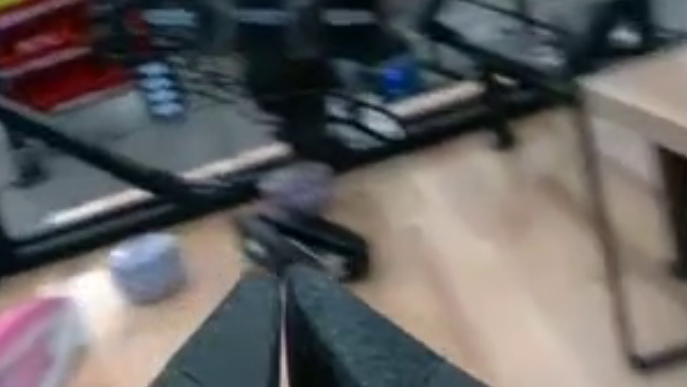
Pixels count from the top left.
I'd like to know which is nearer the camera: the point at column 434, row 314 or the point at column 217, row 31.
the point at column 434, row 314
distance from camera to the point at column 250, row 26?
57.3 centimetres
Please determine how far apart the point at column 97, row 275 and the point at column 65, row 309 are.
14.9 centimetres
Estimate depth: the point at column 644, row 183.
55.5 centimetres
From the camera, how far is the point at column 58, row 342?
52.8 centimetres
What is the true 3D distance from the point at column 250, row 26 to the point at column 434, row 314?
25.9 centimetres
